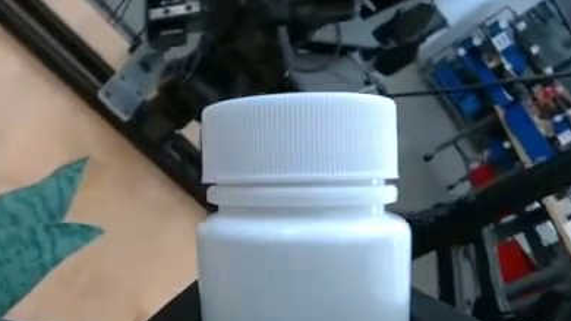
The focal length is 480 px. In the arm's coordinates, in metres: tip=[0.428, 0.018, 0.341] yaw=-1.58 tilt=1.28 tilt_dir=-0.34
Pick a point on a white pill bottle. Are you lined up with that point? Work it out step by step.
White pill bottle: at (303, 264)
Where the gripper would land if it went straight down: below the picture
Gap right in the picture ~ -0.024 m
Gap up in the picture ~ -0.017 m (measured parallel to the ground, though from here the point appears above the landing spot)
Picture right, in the arm's axes = (cos(yaw), sin(yaw)) = (cos(-1.58), sin(-1.58)) = (-0.009, -1.000)
Picture up, in the arm's axes = (-sin(yaw), cos(yaw)) = (1.000, -0.009)
Move = gap right * picture right + gap up * picture up = -0.024 * (-0.009, -1.000) + (-0.017) * (1.000, -0.009) = (-0.017, 0.024) m
New position = tip + move = (0.428, 0.018) + (-0.017, 0.024) = (0.411, 0.042) m
Distance to move = sqrt((-0.017)**2 + 0.024**2) = 0.029 m
Lined up (within 0.02 m)? 0.029 >= 0.02, so no
